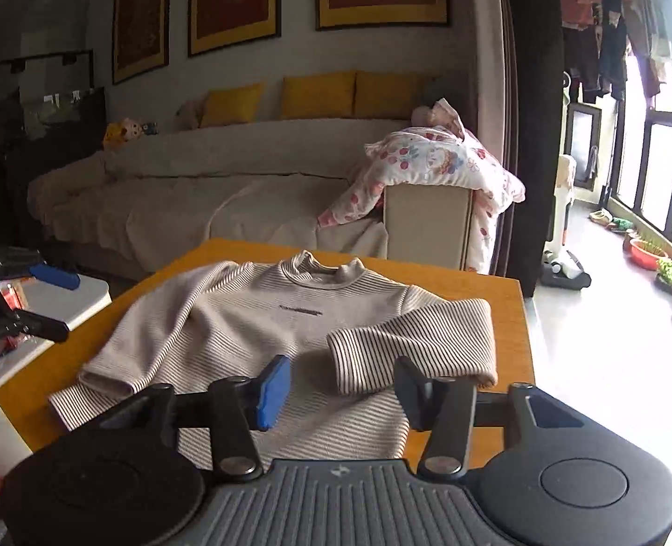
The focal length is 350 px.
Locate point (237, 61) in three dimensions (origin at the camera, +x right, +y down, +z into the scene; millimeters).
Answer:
(-589, -1268, 1742)

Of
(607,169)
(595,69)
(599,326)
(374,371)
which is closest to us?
(374,371)

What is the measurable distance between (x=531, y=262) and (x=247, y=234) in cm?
118.3

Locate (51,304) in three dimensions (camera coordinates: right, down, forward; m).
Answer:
(-0.750, 0.077, 0.686)

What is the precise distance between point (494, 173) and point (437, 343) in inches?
26.85

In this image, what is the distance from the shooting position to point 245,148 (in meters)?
1.751

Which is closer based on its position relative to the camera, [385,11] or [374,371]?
[374,371]

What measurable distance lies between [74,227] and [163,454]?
2123 mm

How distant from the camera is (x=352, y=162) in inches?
61.78

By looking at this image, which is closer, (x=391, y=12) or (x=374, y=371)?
(x=374, y=371)

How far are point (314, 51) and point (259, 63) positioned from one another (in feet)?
1.146

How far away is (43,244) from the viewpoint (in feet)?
5.726

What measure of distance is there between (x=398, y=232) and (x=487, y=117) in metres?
0.542

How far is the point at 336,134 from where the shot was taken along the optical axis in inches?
61.87

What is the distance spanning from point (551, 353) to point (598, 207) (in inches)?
113.90

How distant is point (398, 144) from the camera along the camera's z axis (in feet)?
2.861

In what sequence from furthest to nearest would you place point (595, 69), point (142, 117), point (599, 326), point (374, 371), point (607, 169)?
point (607, 169)
point (142, 117)
point (595, 69)
point (599, 326)
point (374, 371)

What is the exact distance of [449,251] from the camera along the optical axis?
3.088 ft

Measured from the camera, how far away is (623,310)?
1.350 meters

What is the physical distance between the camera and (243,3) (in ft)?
5.108

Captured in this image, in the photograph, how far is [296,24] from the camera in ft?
5.055

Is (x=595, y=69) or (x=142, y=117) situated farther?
(x=142, y=117)

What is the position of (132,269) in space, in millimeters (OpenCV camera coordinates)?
(-988, -21, 1482)
